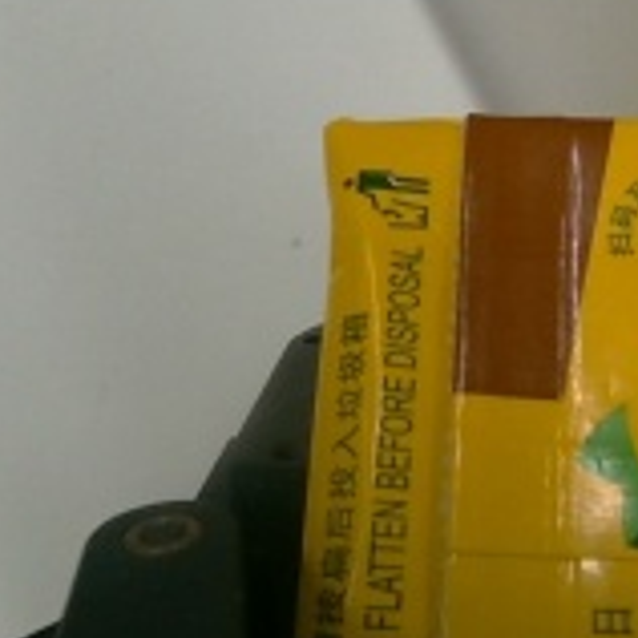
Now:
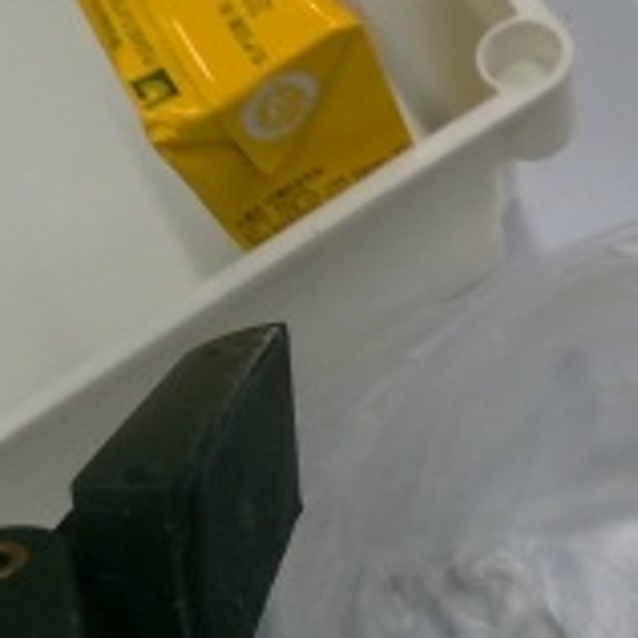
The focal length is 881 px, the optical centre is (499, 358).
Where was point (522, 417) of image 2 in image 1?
out of view
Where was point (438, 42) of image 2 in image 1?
out of view
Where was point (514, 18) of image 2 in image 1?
out of view
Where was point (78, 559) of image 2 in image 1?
on the gripper
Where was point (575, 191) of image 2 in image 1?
out of view
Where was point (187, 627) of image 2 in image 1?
on the gripper
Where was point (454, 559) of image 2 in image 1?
out of view
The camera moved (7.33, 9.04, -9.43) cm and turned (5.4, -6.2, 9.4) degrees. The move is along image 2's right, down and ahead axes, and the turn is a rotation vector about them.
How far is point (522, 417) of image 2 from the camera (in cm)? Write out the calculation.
In image 1: out of view, so can't triangulate
Depth ≈ 21.5 cm
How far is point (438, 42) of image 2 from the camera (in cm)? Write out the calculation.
In image 1: out of view, so can't triangulate
Depth ≈ 23.0 cm
